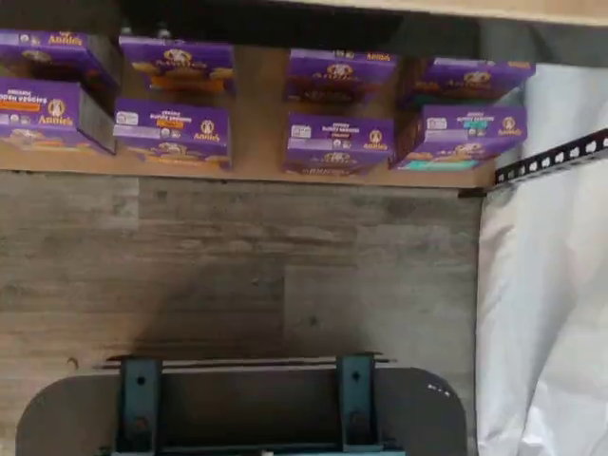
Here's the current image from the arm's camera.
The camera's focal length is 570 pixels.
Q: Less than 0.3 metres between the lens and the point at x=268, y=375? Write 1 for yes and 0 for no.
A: 0
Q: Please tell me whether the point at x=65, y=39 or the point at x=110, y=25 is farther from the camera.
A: The point at x=65, y=39 sits farther back.
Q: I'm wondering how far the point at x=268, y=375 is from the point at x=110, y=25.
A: Approximately 0.449 metres.
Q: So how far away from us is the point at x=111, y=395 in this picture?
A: It's 0.643 metres away.
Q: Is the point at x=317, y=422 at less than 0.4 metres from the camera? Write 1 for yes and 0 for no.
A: 0
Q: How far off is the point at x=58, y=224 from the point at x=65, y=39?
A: That's roughly 0.360 metres.
